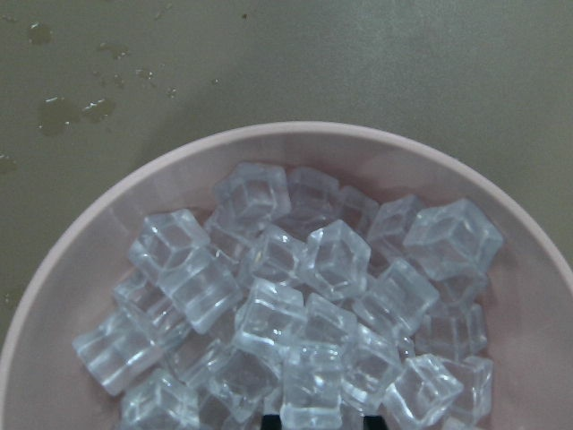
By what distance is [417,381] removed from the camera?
17.5 cm

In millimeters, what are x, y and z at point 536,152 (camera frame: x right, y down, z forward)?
(139, -34, 231)

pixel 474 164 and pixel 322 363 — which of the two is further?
pixel 474 164

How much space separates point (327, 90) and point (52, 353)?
0.585 feet

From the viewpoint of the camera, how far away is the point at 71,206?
0.229 meters

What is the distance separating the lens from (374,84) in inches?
9.01

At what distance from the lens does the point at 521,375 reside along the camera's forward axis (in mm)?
166

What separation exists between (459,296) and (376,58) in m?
0.135

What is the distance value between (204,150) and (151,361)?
3.67 inches

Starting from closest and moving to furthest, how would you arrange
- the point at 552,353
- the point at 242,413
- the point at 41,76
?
the point at 552,353, the point at 242,413, the point at 41,76

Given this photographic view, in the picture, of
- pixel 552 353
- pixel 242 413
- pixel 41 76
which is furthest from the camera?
pixel 41 76

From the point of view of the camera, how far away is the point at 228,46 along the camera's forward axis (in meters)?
0.228

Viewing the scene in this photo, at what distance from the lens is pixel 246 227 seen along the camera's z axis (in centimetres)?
17.1

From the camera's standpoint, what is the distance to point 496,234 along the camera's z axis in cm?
14.5

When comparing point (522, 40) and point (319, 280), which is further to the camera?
point (522, 40)

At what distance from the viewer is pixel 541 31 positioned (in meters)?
0.230

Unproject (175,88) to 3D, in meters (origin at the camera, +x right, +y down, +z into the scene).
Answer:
(-0.061, -0.069, 0.228)

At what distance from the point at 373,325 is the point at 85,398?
12.0 centimetres

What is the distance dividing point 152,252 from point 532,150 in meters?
0.208

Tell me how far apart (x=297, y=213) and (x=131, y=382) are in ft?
0.318

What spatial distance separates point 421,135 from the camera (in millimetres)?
230

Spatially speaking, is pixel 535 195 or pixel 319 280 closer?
pixel 319 280

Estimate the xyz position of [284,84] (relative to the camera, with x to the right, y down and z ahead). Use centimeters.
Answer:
(-0.2, -7.1, 22.8)
